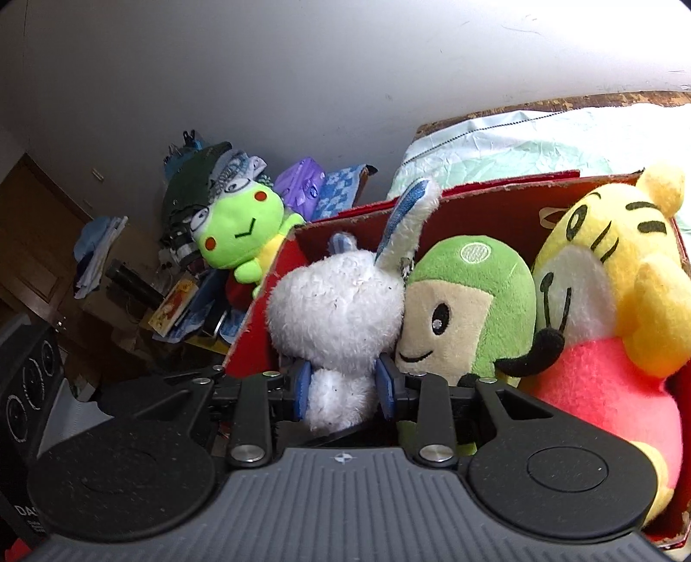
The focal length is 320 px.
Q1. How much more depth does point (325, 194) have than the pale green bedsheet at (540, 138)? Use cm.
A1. approximately 28 cm

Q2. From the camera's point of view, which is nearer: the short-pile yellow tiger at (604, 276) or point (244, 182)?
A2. the short-pile yellow tiger at (604, 276)

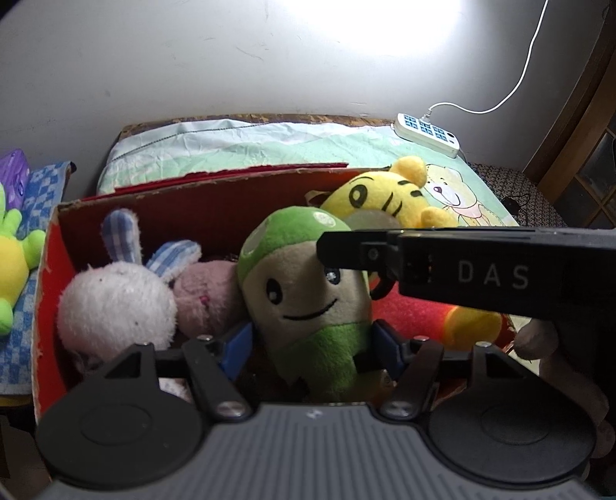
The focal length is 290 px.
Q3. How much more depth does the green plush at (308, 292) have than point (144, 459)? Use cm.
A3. approximately 11 cm

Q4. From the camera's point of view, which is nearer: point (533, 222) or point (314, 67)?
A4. point (314, 67)

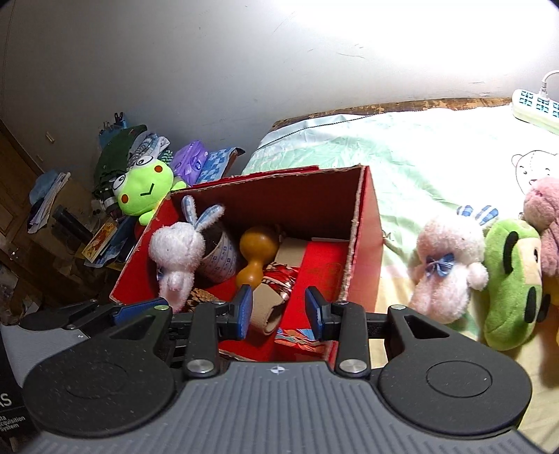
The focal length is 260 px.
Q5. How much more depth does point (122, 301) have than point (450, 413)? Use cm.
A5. approximately 26 cm

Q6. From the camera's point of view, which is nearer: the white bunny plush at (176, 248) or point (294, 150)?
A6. the white bunny plush at (176, 248)

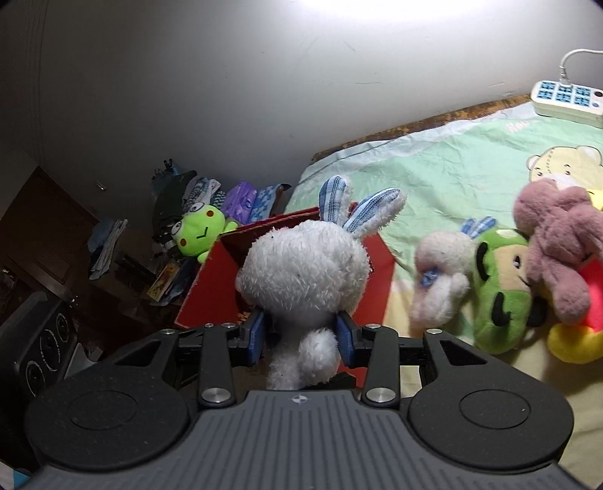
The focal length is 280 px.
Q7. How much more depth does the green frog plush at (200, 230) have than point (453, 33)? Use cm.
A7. approximately 28 cm

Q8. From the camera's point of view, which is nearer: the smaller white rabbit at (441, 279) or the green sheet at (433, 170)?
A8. the smaller white rabbit

